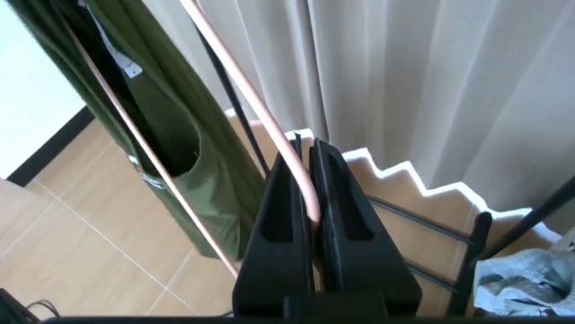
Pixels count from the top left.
- closer to viewer the spot at pixel (486, 34) vs the spot at pixel (271, 14): the spot at pixel (486, 34)
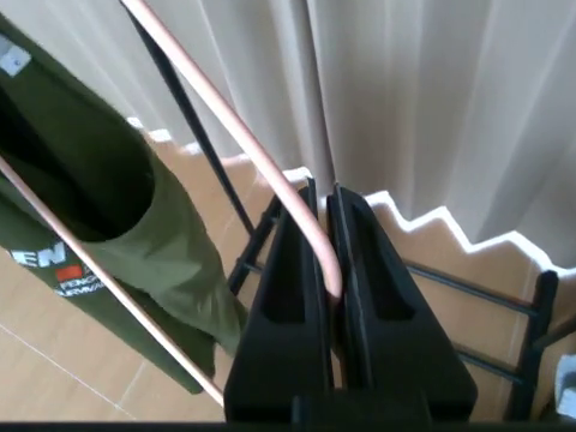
- closer to viewer the spot at pixel (445, 306) vs the spot at pixel (519, 154): the spot at pixel (519, 154)
